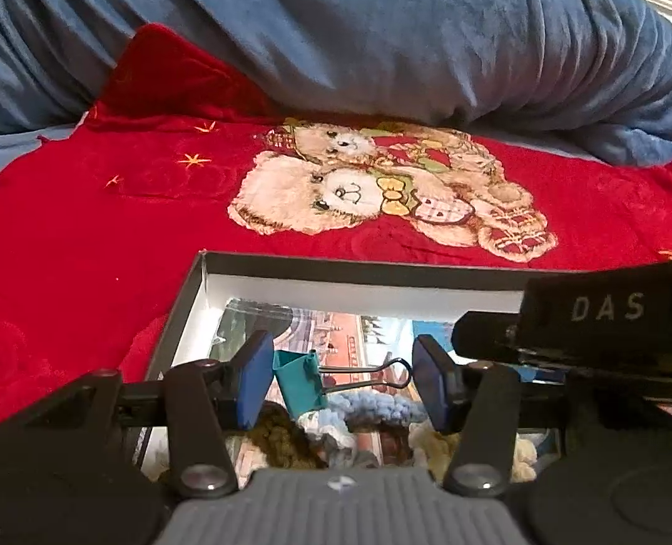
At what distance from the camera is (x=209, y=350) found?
9.07 inches

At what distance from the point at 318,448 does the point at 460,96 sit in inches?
19.89

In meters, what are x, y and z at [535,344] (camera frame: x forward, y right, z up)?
(0.108, 0.050, -0.019)

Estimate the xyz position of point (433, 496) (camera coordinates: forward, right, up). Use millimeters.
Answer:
(60, 13, -32)

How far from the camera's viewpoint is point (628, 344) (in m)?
0.08

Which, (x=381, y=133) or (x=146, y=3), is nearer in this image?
(x=146, y=3)

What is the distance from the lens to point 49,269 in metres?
0.26

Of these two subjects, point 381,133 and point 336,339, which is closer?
point 336,339

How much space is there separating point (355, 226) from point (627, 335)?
290 millimetres

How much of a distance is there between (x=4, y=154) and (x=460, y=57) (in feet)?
1.74

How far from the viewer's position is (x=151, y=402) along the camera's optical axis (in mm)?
95

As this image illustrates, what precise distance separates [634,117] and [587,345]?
2.382 feet

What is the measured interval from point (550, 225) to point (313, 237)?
22.8 cm

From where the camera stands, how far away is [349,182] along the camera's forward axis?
0.43 m

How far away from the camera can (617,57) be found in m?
0.53

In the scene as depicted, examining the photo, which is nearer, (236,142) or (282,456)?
(282,456)

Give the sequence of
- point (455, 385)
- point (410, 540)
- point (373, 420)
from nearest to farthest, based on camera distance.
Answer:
point (410, 540) → point (455, 385) → point (373, 420)

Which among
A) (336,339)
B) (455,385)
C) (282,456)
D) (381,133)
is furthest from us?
(381,133)

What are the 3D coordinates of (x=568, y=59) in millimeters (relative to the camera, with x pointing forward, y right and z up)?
(528, 317, 284)

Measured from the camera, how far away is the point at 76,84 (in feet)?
1.53

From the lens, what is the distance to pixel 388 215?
15.17 inches

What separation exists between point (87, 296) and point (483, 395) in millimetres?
234

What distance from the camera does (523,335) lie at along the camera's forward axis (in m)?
0.11
